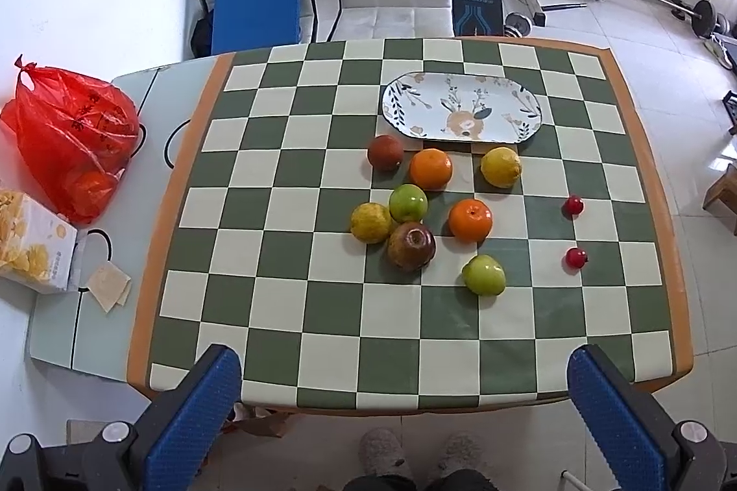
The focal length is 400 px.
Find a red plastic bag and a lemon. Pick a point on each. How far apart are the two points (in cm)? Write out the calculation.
Red plastic bag: at (73, 124), depth ≈ 47.3 cm
Lemon: at (502, 166), depth ≈ 57.0 cm
Difference in the image plane ≈ 69.6 cm
Depth difference = 57.0 - 47.3 = 9.7 cm
Distance = √(difference in the image plane² + depth difference²) = √(69.6² + 9.7²) = 70.3 cm
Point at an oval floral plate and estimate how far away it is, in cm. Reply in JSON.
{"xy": [440, 107], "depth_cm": 66.0}
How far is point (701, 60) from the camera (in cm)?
185.1
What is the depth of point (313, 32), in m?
1.229
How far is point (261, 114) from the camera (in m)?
0.668
